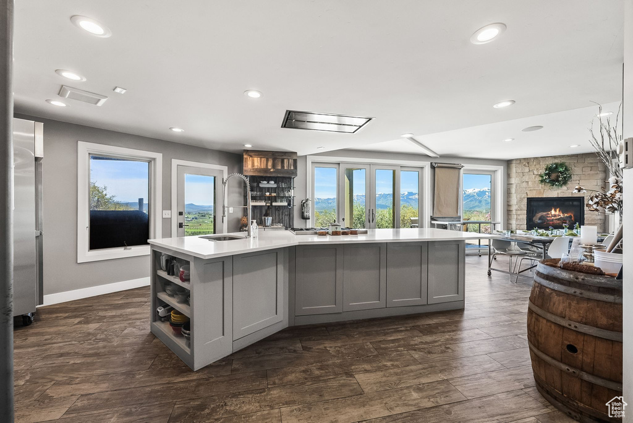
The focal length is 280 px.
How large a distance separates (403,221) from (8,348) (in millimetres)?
6654

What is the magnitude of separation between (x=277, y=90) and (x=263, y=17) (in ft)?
3.23

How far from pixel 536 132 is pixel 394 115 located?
10.6ft

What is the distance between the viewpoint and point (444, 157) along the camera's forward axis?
704 cm

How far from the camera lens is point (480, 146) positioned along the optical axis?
5.93m

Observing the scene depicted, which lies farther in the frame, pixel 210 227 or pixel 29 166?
pixel 210 227

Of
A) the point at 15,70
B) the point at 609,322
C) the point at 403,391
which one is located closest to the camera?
the point at 609,322

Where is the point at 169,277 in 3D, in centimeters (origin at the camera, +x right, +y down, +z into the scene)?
(-125, 57, 240)

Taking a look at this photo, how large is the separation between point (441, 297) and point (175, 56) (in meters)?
3.40

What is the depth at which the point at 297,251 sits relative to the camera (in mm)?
2756

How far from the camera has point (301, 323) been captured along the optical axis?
9.25ft

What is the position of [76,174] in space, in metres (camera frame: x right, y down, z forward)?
(-3.13, -0.48, 3.67)

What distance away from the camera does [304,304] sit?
2814 millimetres

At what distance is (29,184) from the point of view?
2842mm

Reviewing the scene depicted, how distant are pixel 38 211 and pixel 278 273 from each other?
2754mm

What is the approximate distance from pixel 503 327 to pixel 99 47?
407 centimetres

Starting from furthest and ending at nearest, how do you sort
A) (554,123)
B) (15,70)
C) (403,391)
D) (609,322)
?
(554,123)
(15,70)
(403,391)
(609,322)

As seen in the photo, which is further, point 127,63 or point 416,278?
point 416,278

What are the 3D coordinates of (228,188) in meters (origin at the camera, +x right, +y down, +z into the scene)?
(-1.66, -0.42, 5.28)

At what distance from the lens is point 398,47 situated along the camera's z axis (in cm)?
182

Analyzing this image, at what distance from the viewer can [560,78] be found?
223cm

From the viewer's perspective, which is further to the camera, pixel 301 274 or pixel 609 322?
pixel 301 274

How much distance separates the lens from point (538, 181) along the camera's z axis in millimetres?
6934
